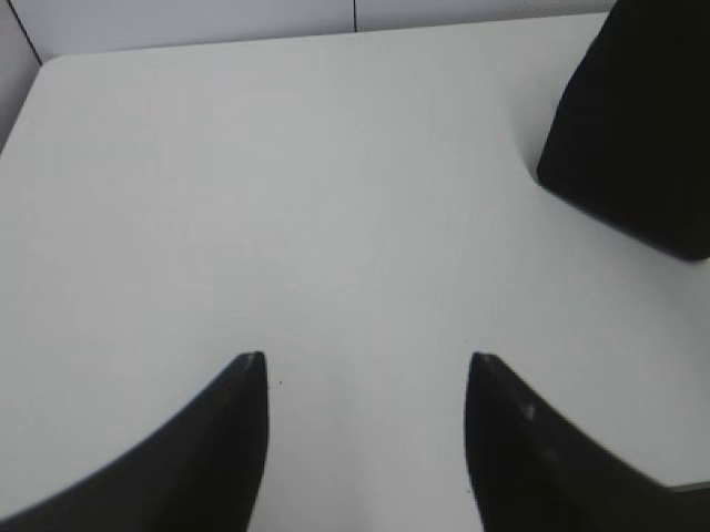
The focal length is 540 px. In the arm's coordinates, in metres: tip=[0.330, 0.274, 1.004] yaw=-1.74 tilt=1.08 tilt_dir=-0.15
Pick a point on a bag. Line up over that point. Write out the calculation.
Bag: at (639, 132)
Spot straight below the gripper: below the image
Offset right in the image ≈ 0.206 m
Offset up in the image ≈ 0.293 m
Image right, in the arm's axes = (cos(yaw), sin(yaw)) = (cos(-1.74), sin(-1.74)) = (-0.168, -0.986)
Image up, in the arm's axes = (-sin(yaw), cos(yaw)) = (0.986, -0.168)
Move = offset right * image right + offset up * image up = 0.206 * (-0.168, -0.986) + 0.293 * (0.986, -0.168) = (0.254, -0.252) m
Goal = tip + move = (0.330, 0.274) + (0.254, -0.252) = (0.584, 0.022) m
Distance to move = sqrt(0.254^2 + (-0.252)^2) = 0.358 m
Lined up to begin with (within 0.02 m)? 0.358 >= 0.02, so no
